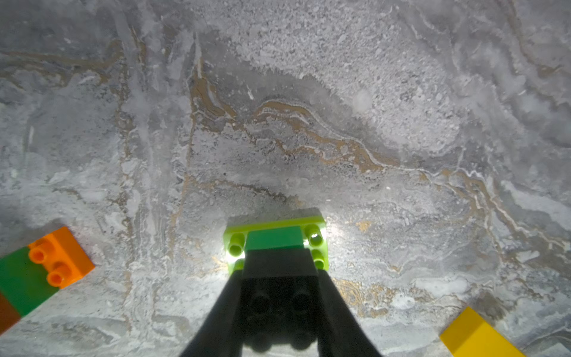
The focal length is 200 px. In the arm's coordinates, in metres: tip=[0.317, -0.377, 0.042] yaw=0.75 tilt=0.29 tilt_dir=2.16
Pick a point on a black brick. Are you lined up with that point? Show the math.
Black brick: pixel (278, 296)
Going straight down, the gripper lands at: (281, 281)
Gap right in the image: about -0.002 m
Gap up in the image: about 0.006 m, after correcting for the viewing angle (in raw pixels, the point is below the landing spot)
Image right, in the arm's axes = (cos(yaw), sin(yaw)) = (cos(0.75), sin(0.75)) = (0.732, 0.682)
Image up, in the arm's axes = (-sin(yaw), cos(yaw)) = (-0.682, 0.732)
Move = gap right * image right + gap up * image up = -0.002 * (0.732, 0.682) + 0.006 * (-0.682, 0.732) = (-0.006, 0.003) m
Goal = tip + move = (0.317, -0.377) + (-0.006, 0.003) = (0.311, -0.374) m
Length of the move = sqrt((-0.006)^2 + 0.003^2) = 0.007 m
Lined up (within 0.02 m)? 0.007 < 0.02, so yes
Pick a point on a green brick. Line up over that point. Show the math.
Green brick: pixel (273, 239)
Going straight down, the gripper lands at: (281, 281)
Gap right in the image: about -0.003 m
Gap up in the image: about 0.013 m
Image right, in the arm's axes = (cos(yaw), sin(yaw)) = (cos(0.75), sin(0.75)) = (0.732, 0.682)
Image up, in the arm's axes = (-sin(yaw), cos(yaw)) = (-0.682, 0.732)
Move = gap right * image right + gap up * image up = -0.003 * (0.732, 0.682) + 0.013 * (-0.682, 0.732) = (-0.011, 0.007) m
Goal = tip + move = (0.317, -0.377) + (-0.011, 0.007) = (0.306, -0.370) m
Length of the move = sqrt((-0.011)^2 + 0.007^2) = 0.013 m
Lined up already (within 0.02 m)? 0.013 < 0.02, so yes
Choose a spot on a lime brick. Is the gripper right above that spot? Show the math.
Lime brick: pixel (315, 238)
Going straight down, the gripper lands at: (281, 281)
Gap right in the image: about 0.022 m
Gap up in the image: about 0.009 m
Image right, in the arm's axes = (cos(yaw), sin(yaw)) = (cos(0.75), sin(0.75)) = (0.732, 0.682)
Image up, in the arm's axes = (-sin(yaw), cos(yaw)) = (-0.682, 0.732)
Move = gap right * image right + gap up * image up = 0.022 * (0.732, 0.682) + 0.009 * (-0.682, 0.732) = (0.010, 0.022) m
Goal = tip + move = (0.317, -0.377) + (0.010, 0.022) = (0.327, -0.355) m
Length of the move = sqrt(0.010^2 + 0.022^2) = 0.024 m
Lined up (within 0.02 m)? 0.024 >= 0.02, so no
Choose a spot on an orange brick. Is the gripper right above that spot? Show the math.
Orange brick: pixel (61, 256)
Going straight down, the gripper lands at: (281, 281)
Gap right in the image: about -0.127 m
Gap up in the image: about -0.001 m
Image right, in the arm's axes = (cos(yaw), sin(yaw)) = (cos(0.75), sin(0.75)) = (0.732, 0.682)
Image up, in the arm's axes = (-sin(yaw), cos(yaw)) = (-0.682, 0.732)
Move = gap right * image right + gap up * image up = -0.127 * (0.732, 0.682) + (-0.001) * (-0.682, 0.732) = (-0.092, -0.087) m
Goal = tip + move = (0.317, -0.377) + (-0.092, -0.087) = (0.225, -0.464) m
Length of the move = sqrt((-0.092)^2 + (-0.087)^2) = 0.127 m
Lined up (within 0.02 m)? 0.127 >= 0.02, so no
